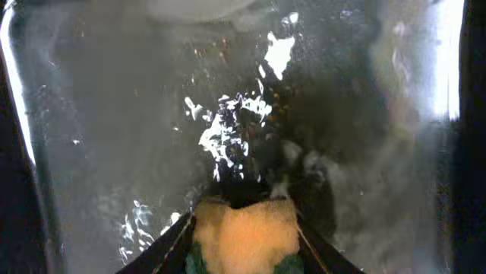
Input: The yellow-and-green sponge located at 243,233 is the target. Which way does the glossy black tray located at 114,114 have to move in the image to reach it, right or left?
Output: Right.
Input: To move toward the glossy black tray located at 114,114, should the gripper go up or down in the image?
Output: Up.
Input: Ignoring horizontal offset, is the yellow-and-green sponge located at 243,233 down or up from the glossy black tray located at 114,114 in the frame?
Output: Down.
